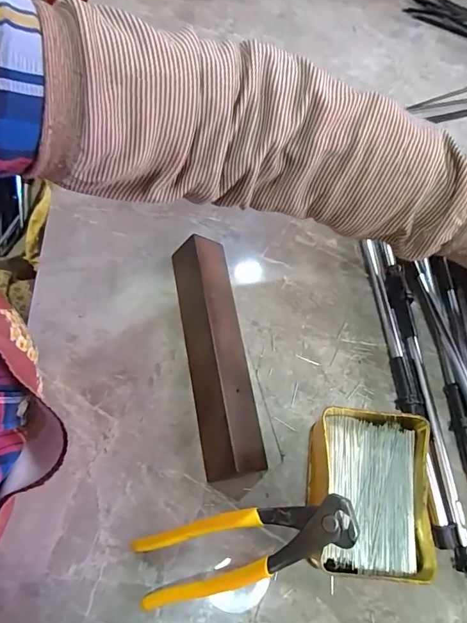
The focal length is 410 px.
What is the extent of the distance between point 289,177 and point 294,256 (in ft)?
0.466

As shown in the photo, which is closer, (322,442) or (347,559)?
(347,559)

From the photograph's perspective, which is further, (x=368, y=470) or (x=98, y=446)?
(x=98, y=446)

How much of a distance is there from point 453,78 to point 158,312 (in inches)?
18.20

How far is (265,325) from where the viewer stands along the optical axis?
0.380 meters

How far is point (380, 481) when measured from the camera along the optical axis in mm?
279

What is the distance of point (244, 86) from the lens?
0.837 ft

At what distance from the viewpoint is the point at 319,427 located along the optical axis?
32.1 cm

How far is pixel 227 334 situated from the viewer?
1.189ft

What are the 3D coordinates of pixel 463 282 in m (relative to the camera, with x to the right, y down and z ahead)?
(0.207, -0.023, 0.363)

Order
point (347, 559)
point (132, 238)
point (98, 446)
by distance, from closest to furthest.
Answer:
1. point (347, 559)
2. point (98, 446)
3. point (132, 238)

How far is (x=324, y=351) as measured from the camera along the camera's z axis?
364mm

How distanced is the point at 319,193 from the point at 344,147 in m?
0.031

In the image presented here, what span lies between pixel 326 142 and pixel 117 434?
267 mm

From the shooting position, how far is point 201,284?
0.380 metres

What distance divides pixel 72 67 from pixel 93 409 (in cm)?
24.2

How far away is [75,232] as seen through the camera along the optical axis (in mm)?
439

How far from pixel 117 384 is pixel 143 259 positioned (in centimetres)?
12.8

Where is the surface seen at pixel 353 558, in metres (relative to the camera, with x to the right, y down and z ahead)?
(0.081, 0.168, 0.251)

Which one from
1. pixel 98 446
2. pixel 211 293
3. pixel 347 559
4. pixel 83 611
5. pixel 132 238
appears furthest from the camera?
pixel 132 238

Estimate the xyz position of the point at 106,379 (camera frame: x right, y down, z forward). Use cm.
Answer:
(-11.0, 6.3, 36.4)

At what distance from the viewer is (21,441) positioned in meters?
0.298

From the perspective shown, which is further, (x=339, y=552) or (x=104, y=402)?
(x=104, y=402)
